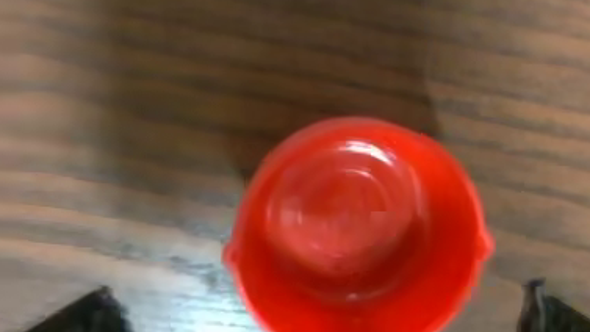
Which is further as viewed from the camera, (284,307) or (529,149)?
(529,149)

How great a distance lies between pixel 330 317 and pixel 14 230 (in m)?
0.097

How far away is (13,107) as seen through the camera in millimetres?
152

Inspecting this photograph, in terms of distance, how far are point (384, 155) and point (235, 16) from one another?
0.061m

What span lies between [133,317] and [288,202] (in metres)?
0.062

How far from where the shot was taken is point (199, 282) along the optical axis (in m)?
0.161

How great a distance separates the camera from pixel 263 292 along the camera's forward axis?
136 millimetres

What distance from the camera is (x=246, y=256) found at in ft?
0.432

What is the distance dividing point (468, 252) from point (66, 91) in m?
0.123

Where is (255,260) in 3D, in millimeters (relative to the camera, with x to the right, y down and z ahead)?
(-10, 25, 137)

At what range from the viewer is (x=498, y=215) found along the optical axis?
16.4 cm

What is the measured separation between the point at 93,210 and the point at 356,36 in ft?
0.313

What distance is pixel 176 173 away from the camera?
157 millimetres

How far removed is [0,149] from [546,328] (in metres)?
0.150

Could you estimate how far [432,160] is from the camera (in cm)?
13.0

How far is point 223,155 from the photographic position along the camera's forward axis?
157 mm

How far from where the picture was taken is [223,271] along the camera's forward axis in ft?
0.530

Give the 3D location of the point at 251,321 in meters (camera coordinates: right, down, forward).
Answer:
(-0.013, 0.049, 0.164)

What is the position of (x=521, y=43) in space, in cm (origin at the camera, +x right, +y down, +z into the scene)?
(7.3, -3.9, 15.7)
